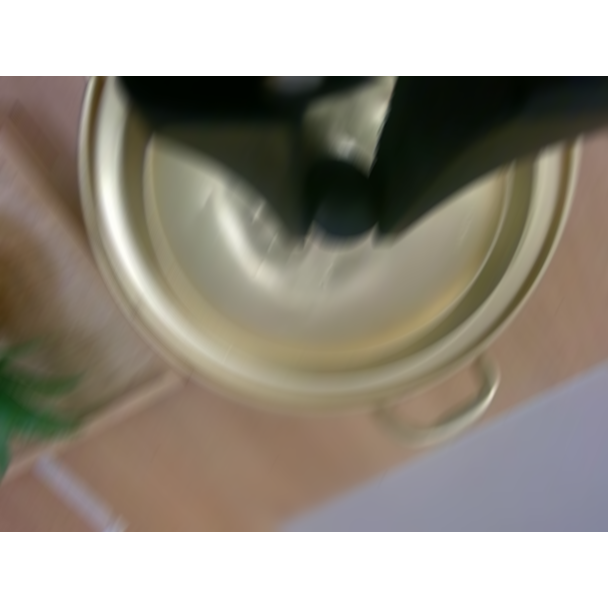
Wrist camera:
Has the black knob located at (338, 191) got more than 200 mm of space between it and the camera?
nope
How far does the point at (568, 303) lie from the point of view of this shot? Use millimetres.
approx. 237 mm
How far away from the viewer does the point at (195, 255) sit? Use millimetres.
approx. 138 mm
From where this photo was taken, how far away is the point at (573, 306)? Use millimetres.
approx. 237 mm
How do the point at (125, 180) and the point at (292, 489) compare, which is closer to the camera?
the point at (125, 180)
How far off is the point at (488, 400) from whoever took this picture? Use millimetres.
approx. 146 mm
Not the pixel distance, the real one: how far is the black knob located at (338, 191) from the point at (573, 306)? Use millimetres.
approx. 212 mm
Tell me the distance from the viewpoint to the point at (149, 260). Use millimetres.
approx. 138 mm
